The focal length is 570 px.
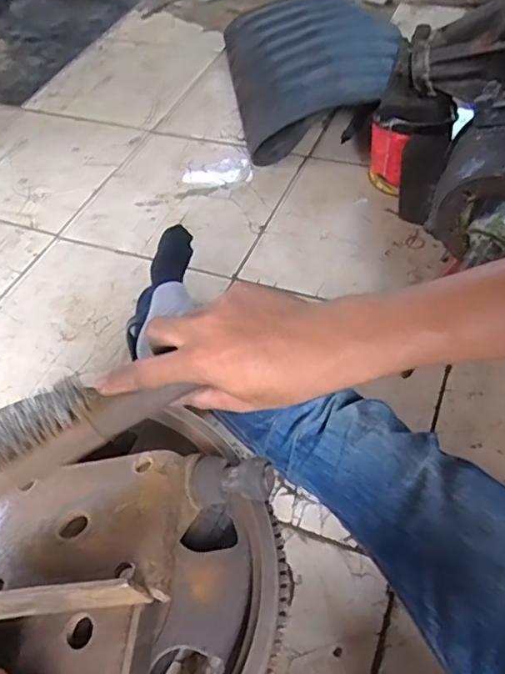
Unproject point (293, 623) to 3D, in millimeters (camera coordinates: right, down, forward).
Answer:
(50, 345, 684)

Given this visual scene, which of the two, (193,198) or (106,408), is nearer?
(106,408)

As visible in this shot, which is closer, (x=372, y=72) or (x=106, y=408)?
(x=106, y=408)

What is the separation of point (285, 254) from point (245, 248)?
0.266ft

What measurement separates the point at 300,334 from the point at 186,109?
51.38 inches

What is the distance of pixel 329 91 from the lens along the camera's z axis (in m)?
1.167

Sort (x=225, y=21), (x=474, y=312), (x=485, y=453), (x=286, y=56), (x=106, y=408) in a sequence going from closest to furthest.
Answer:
(x=474, y=312) < (x=106, y=408) < (x=485, y=453) < (x=286, y=56) < (x=225, y=21)

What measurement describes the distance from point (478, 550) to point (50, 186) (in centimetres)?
114.7

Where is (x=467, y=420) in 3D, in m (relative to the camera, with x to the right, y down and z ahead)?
(0.312, 0.122, 0.830)

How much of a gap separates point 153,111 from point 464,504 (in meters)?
1.231

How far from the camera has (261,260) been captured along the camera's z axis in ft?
3.634

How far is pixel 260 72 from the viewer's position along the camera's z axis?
145.0cm

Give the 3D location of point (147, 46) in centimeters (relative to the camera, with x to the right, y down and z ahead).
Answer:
(-30.1, -83.5, 166.7)

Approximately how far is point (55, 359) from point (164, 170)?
530mm

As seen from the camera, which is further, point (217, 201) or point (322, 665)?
point (217, 201)

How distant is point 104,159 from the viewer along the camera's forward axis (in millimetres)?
1333

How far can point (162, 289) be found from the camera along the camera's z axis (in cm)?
91.2

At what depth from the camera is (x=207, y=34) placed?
1.630 metres

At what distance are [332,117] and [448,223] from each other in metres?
0.739

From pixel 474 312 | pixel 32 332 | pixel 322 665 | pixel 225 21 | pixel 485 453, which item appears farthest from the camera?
pixel 225 21

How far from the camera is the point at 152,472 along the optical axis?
39.9 cm

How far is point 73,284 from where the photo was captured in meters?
1.083

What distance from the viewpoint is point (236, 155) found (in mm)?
1283
